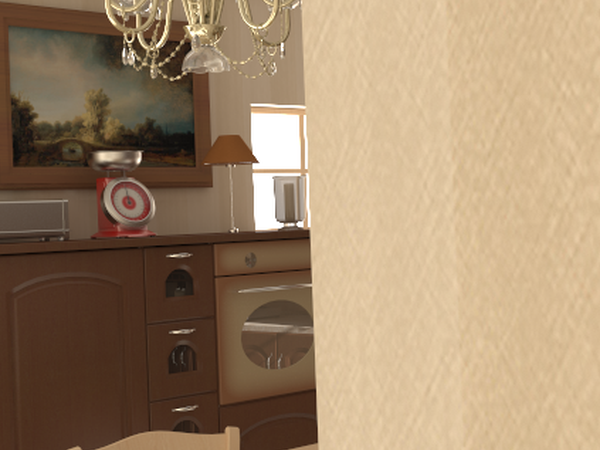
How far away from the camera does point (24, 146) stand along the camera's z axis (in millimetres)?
4782

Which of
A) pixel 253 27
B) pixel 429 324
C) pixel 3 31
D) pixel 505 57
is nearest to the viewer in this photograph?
pixel 505 57

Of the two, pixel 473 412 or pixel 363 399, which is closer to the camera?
pixel 473 412

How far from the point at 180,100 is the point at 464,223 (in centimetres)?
501

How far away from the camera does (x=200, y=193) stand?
5.33 metres

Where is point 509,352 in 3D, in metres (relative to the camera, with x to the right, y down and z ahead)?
(0.05, 0.03, 0.29)

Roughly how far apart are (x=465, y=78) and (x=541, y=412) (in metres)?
0.08

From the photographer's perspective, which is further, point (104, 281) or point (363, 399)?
point (104, 281)

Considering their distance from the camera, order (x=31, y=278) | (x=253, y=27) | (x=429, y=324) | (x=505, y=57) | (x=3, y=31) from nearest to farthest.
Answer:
(x=505, y=57) → (x=429, y=324) → (x=253, y=27) → (x=31, y=278) → (x=3, y=31)

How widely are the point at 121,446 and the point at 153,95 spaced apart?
2.11 m

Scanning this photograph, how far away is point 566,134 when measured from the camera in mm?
271

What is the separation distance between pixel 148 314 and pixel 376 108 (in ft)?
14.1

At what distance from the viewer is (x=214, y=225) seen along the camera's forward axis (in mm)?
5379

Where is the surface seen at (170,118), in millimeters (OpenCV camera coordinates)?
(-520, -435, 5218)

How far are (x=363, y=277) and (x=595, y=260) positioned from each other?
7 cm

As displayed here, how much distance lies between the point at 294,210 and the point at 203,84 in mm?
679

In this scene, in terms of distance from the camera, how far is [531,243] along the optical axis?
0.28m

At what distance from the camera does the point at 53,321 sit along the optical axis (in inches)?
170

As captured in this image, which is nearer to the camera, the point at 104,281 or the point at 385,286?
the point at 385,286

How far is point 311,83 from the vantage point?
33 centimetres

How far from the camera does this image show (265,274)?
4.92 meters

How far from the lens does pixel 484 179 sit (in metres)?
0.29

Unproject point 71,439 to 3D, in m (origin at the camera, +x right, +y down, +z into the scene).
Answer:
(-0.76, 0.72, 4.36)
